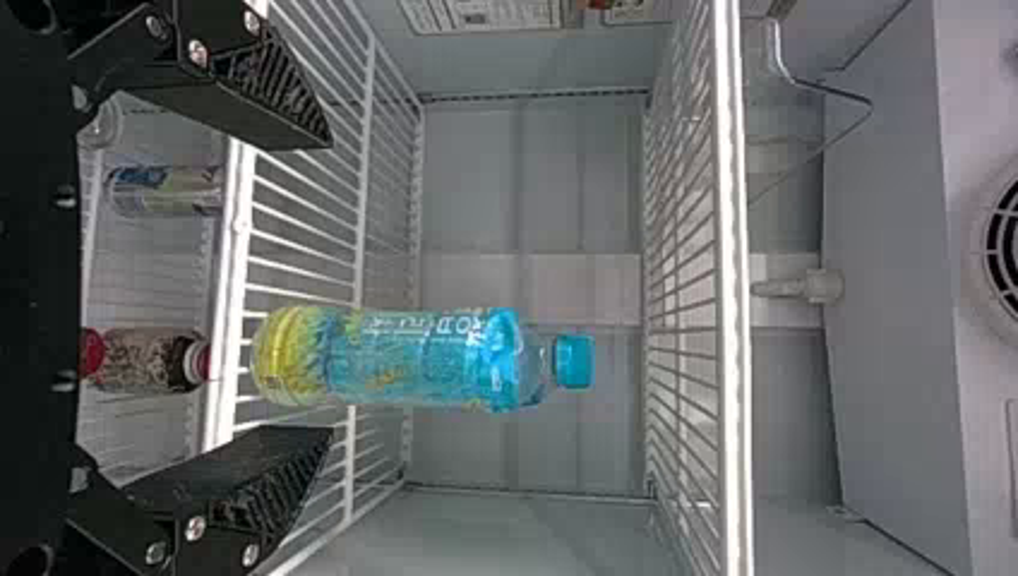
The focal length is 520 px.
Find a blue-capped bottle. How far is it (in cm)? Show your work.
Pixel: (409, 358)
Endpoints: (253, 356), (594, 361)
Size in the image = sqrt((594 - 253)**2 + (361 - 356)**2) = 341 px
True size ~ 20.5 cm
Distance = focal length * true size / size in the image = 520 * 20.5 / 341 = 31.3 cm
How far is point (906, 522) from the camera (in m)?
0.437
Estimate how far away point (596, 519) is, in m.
0.505
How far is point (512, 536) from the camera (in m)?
0.457
